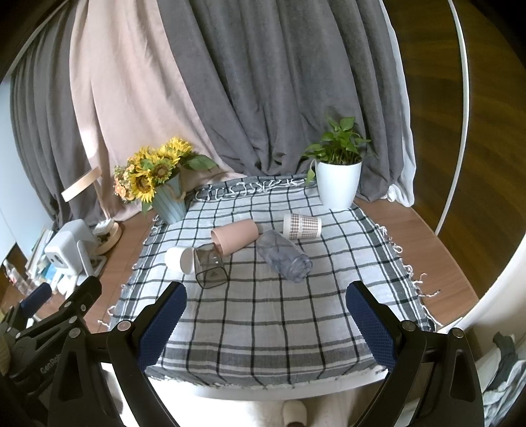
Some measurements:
Which should you avoid if you want the smaller object, the white plant pot near column 337, row 181 or the white cup near column 178, row 258?
the white plant pot
If this photo were rotated 180 degrees, which side would the white cup near column 178, row 258 be on, right or left?
right
Assuming x increases rightward, does the sunflower vase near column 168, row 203 have a smaller x-coordinate than the image's centre pixel?
yes
Which way should the gripper drift, left or right, to steer clear of the white cup near column 178, row 258?
right
